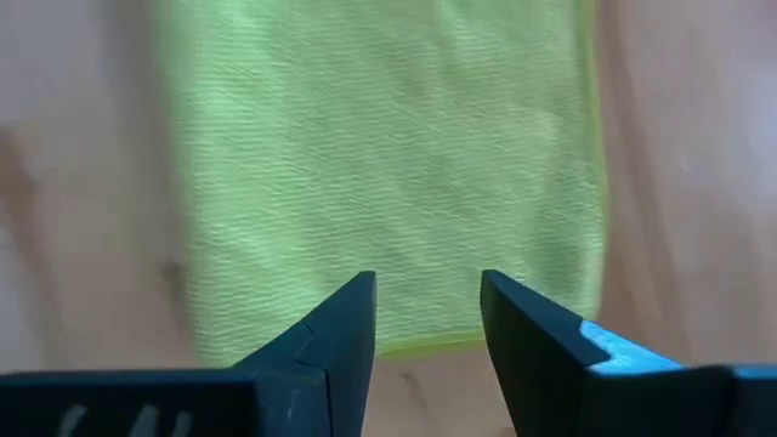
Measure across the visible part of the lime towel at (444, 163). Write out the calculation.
Real size ≈ 15.4 cm
Opposite edges: (182, 183), (600, 152)
Size in pixels = √((600 − 182)² + (183 − 152)²) = 419 px
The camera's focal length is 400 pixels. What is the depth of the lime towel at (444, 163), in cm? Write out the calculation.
Distance from the camera = focal length × real size / size in pixels = 400 × 15.4 / 419 = 14.7 cm
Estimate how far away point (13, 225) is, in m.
0.137
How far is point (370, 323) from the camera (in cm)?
9.1
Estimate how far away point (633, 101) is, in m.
0.147
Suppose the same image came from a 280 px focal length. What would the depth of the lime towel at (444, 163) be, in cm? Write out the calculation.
Distance from the camera = focal length × real size / size in pixels = 280 × 15.4 / 419 = 10.3 cm
